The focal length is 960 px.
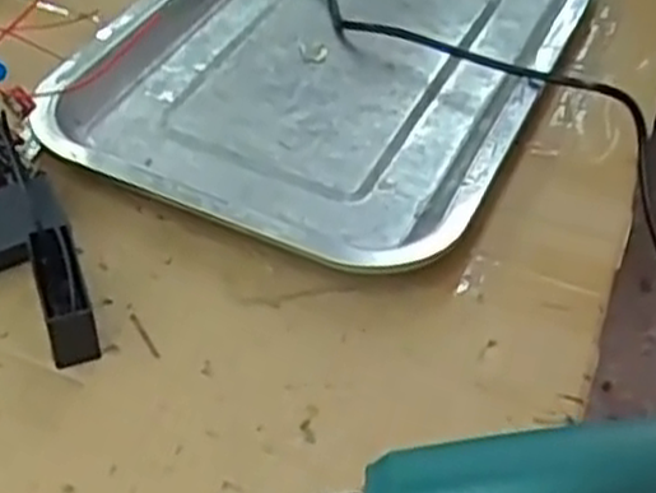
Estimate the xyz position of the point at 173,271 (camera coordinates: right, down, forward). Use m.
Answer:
(-0.064, 0.010, 0.397)

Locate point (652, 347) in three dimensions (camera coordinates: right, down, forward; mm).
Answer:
(484, 149, 1447)

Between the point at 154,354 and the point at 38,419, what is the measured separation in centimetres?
4.8

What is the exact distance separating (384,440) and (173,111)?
0.668 feet

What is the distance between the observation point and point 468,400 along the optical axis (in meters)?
0.36

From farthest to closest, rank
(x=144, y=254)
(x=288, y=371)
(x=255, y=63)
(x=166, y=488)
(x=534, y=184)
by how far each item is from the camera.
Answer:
(x=255, y=63) → (x=534, y=184) → (x=144, y=254) → (x=288, y=371) → (x=166, y=488)

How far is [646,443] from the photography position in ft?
0.70

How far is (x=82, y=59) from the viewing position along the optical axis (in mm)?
464

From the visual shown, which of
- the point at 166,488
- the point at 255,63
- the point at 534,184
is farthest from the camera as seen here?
the point at 255,63

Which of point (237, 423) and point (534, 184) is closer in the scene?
point (237, 423)

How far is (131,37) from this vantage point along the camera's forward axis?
1.599 ft

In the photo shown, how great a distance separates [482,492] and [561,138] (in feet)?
0.99

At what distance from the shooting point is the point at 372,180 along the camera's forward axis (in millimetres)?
442

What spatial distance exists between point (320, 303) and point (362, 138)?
10.3cm

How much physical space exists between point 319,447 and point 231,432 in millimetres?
32

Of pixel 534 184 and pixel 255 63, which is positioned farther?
pixel 255 63

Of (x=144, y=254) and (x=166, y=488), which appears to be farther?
(x=144, y=254)

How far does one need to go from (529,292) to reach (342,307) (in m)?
0.08

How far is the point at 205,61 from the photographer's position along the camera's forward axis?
0.50m

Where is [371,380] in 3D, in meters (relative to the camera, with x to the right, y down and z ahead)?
(0.016, 0.050, 0.365)

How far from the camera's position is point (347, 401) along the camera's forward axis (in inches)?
14.12

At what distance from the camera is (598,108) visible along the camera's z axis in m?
0.48

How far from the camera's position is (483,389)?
0.36 metres
